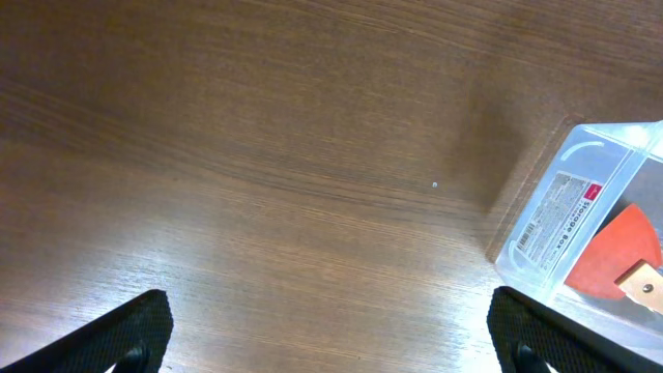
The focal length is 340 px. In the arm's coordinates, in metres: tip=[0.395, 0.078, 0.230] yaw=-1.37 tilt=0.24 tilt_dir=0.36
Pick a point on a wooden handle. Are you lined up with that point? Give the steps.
Wooden handle: pixel (640, 281)
Spot straight below the gripper: (341, 168)
Offset right in the picture ≈ 0.294 m
Offset up in the picture ≈ -0.102 m
Picture right, in the arm's axes = (cos(yaw), sin(yaw)) = (cos(-1.37), sin(-1.37)) = (0.199, -0.980)
Picture up, in the arm's axes = (-sin(yaw), cos(yaw)) = (0.980, 0.199)
Move = offset right × picture right + offset up × picture up = 0.294 × (0.199, -0.980) + (-0.102) × (0.980, 0.199) = (-0.041, -0.308) m
Target = tip + move = (0.395, 0.078) + (-0.041, -0.308) = (0.354, -0.230) m
Distance to move = √((-0.041)² + (-0.308)²) = 0.311 m
Lined up (within 0.02 m)? 0.311 ≥ 0.02, so no
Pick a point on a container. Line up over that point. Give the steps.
Container: pixel (599, 175)
Spot straight below the gripper: (341, 168)
Offset right in the picture ≈ 0.195 m
Offset up in the picture ≈ 0.011 m (measured in the arm's xy plane; from this camera angle, the point appears below the landing spot)
Picture right, in the arm's axes = (cos(yaw), sin(yaw)) = (cos(-1.37), sin(-1.37)) = (0.199, -0.980)
Picture up, in the arm's axes = (-sin(yaw), cos(yaw)) = (0.980, 0.199)
Move = offset right × picture right + offset up × picture up = 0.195 × (0.199, -0.980) + 0.011 × (0.980, 0.199) = (0.050, -0.189) m
Target = tip + move = (0.395, 0.078) + (0.050, -0.189) = (0.445, -0.111) m
Distance to move = √(0.050² + (-0.189)²) = 0.196 m
Lined up to begin with (within 0.02 m)? 0.196 ≥ 0.02, so no
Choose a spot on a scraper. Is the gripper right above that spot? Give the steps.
Scraper: pixel (613, 273)
Spot straight below the gripper: (341, 168)
Offset right in the picture ≈ 0.271 m
Offset up in the picture ≈ -0.096 m
Picture right, in the arm's axes = (cos(yaw), sin(yaw)) = (cos(-1.37), sin(-1.37)) = (0.199, -0.980)
Picture up, in the arm's axes = (-sin(yaw), cos(yaw)) = (0.980, 0.199)
Move = offset right × picture right + offset up × picture up = 0.271 × (0.199, -0.980) + (-0.096) × (0.980, 0.199) = (-0.040, -0.285) m
Target = tip + move = (0.395, 0.078) + (-0.040, -0.285) = (0.355, -0.207) m
Distance to move = √((-0.040)² + (-0.285)²) = 0.288 m
Lined up (within 0.02 m)? 0.288 ≥ 0.02, so no
